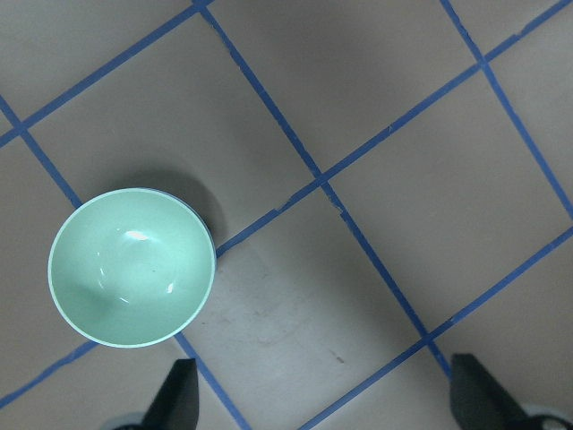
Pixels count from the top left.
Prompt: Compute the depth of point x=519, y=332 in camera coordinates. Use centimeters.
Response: About 53.2 cm

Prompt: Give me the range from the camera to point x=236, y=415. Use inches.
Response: About 19.8 in

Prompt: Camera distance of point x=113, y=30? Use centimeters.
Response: About 46.2 cm

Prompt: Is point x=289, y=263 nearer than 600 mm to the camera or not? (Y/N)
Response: Y

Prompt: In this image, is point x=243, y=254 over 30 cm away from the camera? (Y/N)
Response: Y

